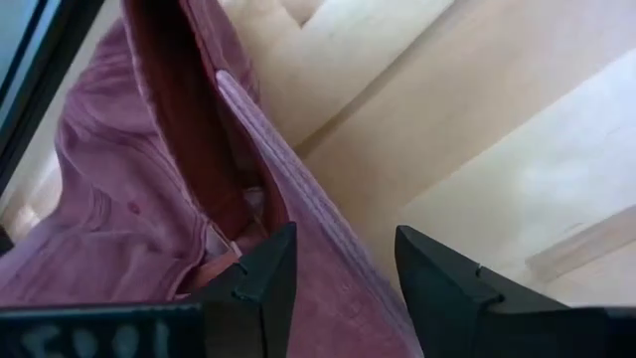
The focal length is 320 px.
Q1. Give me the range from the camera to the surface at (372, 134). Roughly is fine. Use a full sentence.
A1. Along the camera's viewing axis, the surface at (372, 134) is 14cm out.

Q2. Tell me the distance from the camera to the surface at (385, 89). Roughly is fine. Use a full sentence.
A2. Along the camera's viewing axis, the surface at (385, 89) is 14cm out.

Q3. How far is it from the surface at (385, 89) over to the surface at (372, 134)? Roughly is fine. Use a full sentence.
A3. The direct distance between the surface at (385, 89) and the surface at (372, 134) works out to 2cm.

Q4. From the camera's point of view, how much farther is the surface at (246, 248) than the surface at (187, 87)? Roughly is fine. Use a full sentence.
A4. With the surface at (187, 87) set to zero depth, the surface at (246, 248) sits at 3cm.

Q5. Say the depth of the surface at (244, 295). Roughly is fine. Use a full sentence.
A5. Relative to the camera, the surface at (244, 295) sits at a depth of 6cm.

